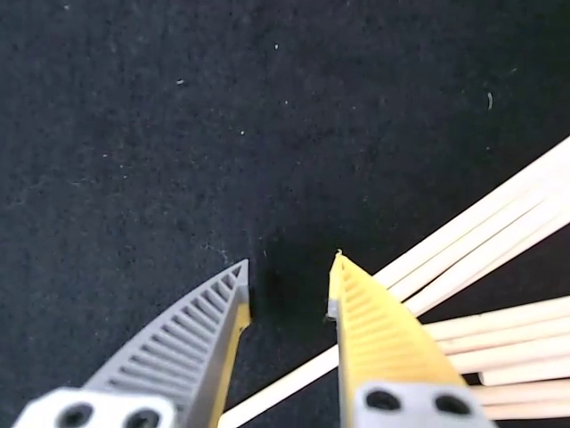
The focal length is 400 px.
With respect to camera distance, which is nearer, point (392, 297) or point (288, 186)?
point (392, 297)

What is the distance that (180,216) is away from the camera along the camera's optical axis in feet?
0.427

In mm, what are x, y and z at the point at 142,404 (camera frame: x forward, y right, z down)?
(71, -23, 34)

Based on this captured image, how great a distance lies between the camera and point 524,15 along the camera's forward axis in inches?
4.65

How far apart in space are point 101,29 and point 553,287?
0.528 feet

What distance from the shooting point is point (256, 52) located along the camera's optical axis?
124mm

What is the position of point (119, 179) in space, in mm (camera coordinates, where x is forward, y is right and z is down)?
(130, -50, -9)

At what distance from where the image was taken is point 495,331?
125 mm

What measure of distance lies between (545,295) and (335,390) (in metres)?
0.072

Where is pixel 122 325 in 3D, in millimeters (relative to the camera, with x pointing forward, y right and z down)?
(135, -51, 39)

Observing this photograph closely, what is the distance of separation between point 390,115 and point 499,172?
37mm

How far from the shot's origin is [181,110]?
0.127 meters

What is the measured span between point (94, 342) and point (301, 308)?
70 mm

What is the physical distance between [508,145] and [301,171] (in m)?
0.062

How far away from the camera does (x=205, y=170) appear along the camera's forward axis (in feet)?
0.420

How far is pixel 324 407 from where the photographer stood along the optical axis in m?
0.133

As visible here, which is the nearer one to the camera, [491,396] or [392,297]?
[392,297]

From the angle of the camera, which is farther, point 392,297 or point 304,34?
point 304,34

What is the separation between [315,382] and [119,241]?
78mm

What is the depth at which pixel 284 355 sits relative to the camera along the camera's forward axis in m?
0.132

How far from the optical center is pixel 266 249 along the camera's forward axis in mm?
129
